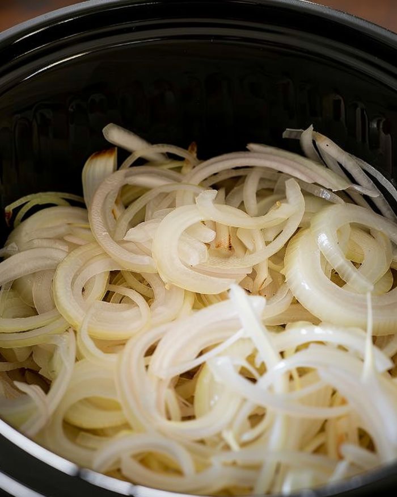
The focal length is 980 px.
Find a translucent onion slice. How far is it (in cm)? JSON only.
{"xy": [97, 171], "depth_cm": 54.7}
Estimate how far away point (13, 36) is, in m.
0.51
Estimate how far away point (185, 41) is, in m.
0.53
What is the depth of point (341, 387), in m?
0.43
